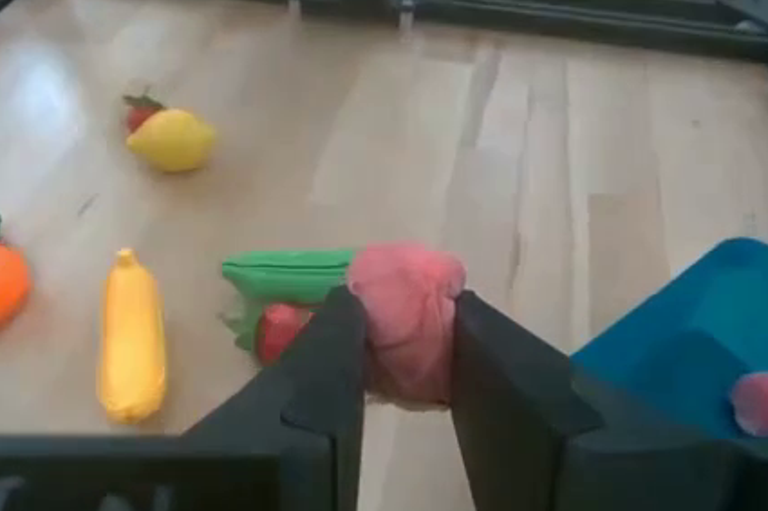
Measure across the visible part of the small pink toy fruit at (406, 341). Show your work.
True size ≈ 2.9 cm
Edges: (406, 242), (406, 407)
Size in the image = 407 − 242 = 165 px
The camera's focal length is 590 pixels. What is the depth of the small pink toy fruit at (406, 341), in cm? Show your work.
Distance = focal length × true size ÷ size in the image = 590 × 2.9 ÷ 165 = 10.4 cm
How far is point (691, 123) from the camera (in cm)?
45.0
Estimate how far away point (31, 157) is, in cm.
44.3
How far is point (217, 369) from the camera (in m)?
0.326
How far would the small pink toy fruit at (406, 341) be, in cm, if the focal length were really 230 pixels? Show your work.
Distance = focal length × true size ÷ size in the image = 230 × 2.9 ÷ 165 = 4.0 cm
